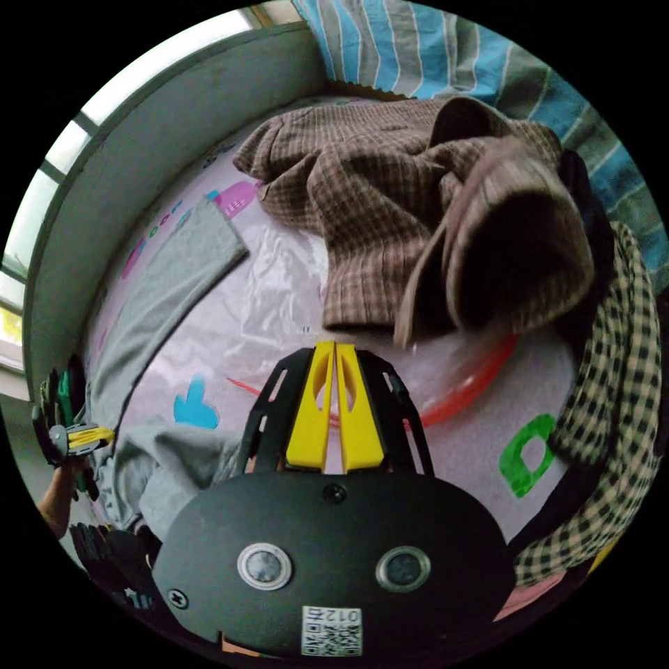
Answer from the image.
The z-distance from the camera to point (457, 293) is 0.078 m.
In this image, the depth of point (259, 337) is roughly 0.230 m.
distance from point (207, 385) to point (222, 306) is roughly 0.114 m
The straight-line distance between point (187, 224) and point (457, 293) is 0.550 m.
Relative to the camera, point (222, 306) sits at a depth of 0.254 m.
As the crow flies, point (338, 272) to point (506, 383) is 0.220 m.
